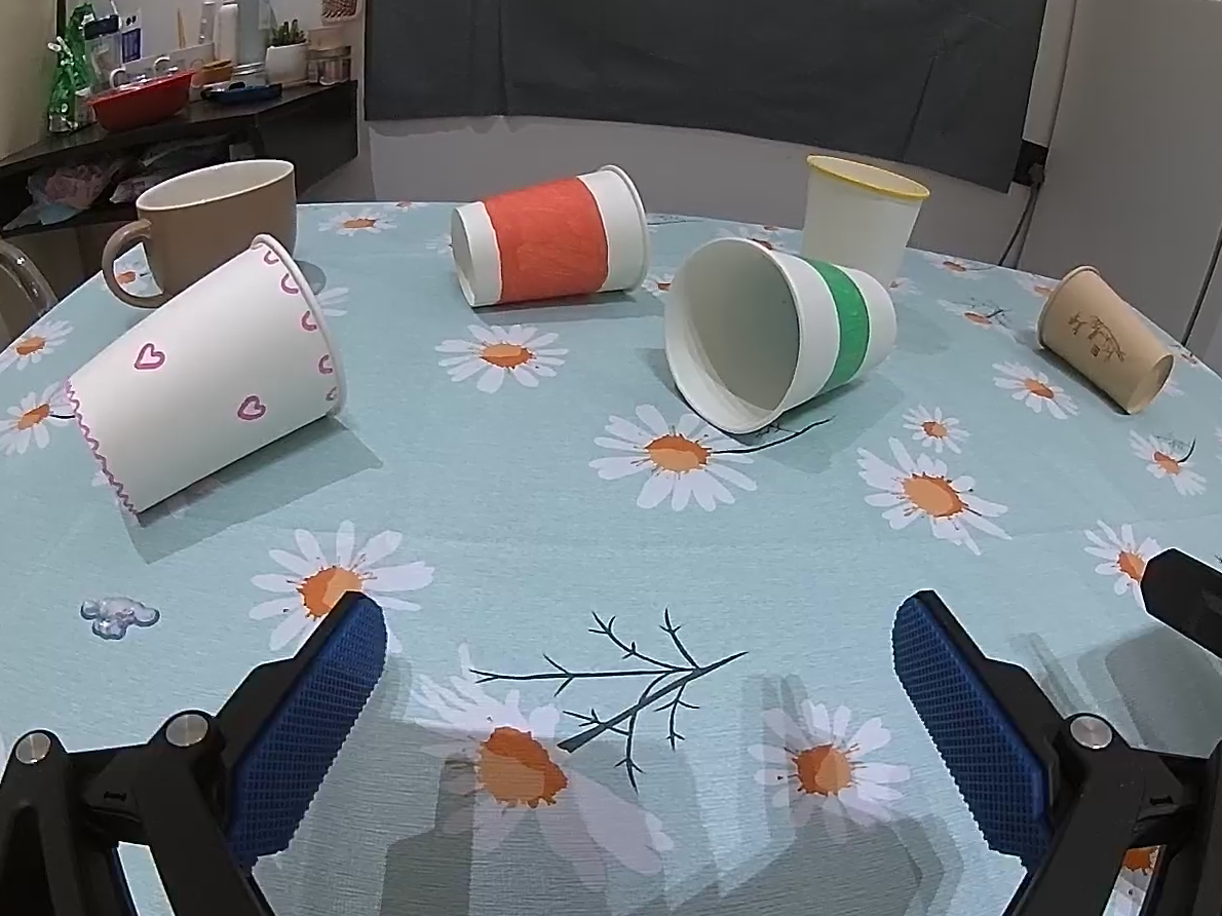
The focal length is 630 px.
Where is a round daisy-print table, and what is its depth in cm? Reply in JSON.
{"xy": [536, 533], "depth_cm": 19.5}
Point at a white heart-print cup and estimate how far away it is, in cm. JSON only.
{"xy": [213, 374], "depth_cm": 16.5}
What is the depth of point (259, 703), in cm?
7.1
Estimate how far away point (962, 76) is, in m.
0.867
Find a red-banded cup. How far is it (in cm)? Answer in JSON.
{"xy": [551, 251], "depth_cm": 30.2}
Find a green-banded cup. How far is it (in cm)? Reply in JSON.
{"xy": [777, 338], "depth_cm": 25.7}
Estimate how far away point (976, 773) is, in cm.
7.4
